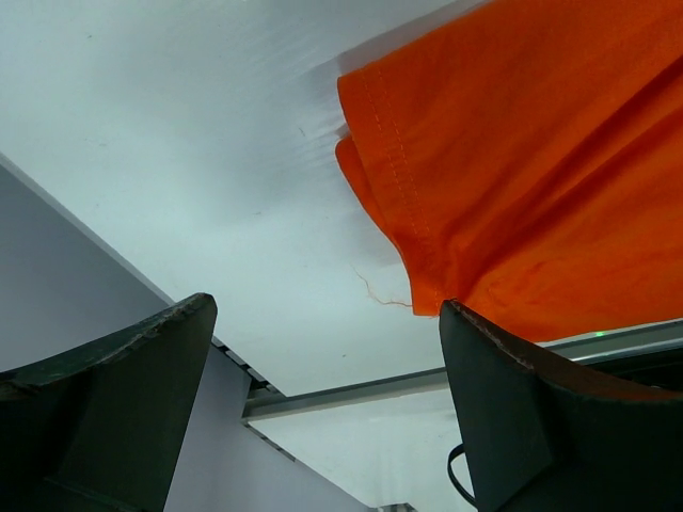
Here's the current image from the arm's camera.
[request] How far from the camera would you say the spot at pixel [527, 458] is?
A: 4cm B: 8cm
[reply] B
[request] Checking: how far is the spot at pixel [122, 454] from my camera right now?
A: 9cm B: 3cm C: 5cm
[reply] A
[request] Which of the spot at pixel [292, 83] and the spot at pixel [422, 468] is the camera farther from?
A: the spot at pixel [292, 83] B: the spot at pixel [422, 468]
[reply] B
